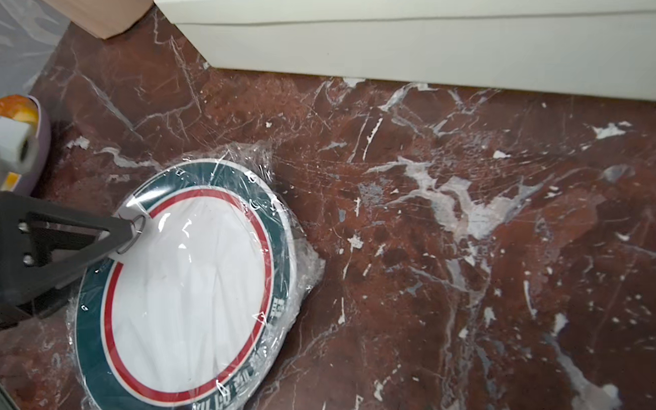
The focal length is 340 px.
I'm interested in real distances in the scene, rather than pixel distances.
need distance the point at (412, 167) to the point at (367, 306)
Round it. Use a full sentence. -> The point at (412, 167) and the point at (367, 306) are 3 inches apart.
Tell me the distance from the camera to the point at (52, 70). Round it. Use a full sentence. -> The z-distance from the camera to the point at (52, 70) is 20 inches.
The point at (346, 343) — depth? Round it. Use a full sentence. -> The estimated depth of the point at (346, 343) from the camera is 8 inches.
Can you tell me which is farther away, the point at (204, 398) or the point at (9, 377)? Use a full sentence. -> Of the point at (204, 398) and the point at (9, 377), the more distant from the viewpoint is the point at (9, 377).
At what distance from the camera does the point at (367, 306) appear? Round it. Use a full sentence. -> The distance from the camera to the point at (367, 306) is 8 inches.
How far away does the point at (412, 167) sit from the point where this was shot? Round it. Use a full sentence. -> Measured from the camera, the point at (412, 167) is 9 inches away.
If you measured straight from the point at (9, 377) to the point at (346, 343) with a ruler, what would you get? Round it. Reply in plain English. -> Straight-line distance, the point at (9, 377) to the point at (346, 343): 13 inches.
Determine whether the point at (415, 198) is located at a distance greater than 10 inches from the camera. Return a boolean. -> False
